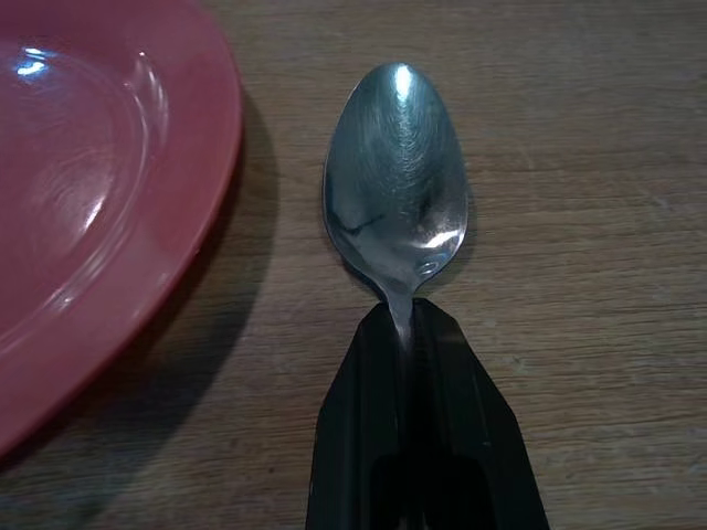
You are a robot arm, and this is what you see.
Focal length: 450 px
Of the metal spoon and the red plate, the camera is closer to the metal spoon.
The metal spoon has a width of 34 mm.
